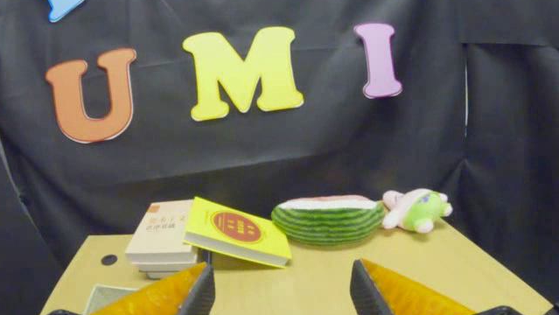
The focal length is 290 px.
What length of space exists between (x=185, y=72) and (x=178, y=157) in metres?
0.30

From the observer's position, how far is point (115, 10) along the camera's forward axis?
2.258ft

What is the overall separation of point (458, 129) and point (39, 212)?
1.71 m

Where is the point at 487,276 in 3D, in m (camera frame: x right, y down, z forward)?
(0.473, 0.310, 0.469)

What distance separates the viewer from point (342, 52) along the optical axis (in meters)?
0.87

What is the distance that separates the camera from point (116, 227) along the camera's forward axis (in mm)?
884

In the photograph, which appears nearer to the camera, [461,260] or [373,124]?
[461,260]

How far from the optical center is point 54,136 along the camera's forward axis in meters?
0.76

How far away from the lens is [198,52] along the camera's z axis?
0.80 metres

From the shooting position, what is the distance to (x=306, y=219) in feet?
2.28

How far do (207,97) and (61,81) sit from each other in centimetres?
52.5

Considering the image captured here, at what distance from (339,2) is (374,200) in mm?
838

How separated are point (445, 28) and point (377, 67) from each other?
38.3 centimetres

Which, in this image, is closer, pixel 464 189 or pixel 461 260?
pixel 461 260

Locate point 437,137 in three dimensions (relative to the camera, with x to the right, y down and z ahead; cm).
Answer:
(62.3, -9.0, 100.8)

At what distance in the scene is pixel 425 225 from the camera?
2.144 feet

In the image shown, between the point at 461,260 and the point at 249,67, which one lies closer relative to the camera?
the point at 461,260

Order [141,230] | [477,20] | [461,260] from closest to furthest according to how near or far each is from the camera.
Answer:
1. [461,260]
2. [141,230]
3. [477,20]

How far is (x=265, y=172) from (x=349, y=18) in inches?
26.01

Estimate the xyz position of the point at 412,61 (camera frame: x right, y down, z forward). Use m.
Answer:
(0.491, -0.408, 0.929)

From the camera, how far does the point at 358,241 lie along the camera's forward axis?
743 millimetres

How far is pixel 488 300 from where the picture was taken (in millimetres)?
397

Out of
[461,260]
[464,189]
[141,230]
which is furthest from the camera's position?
[464,189]
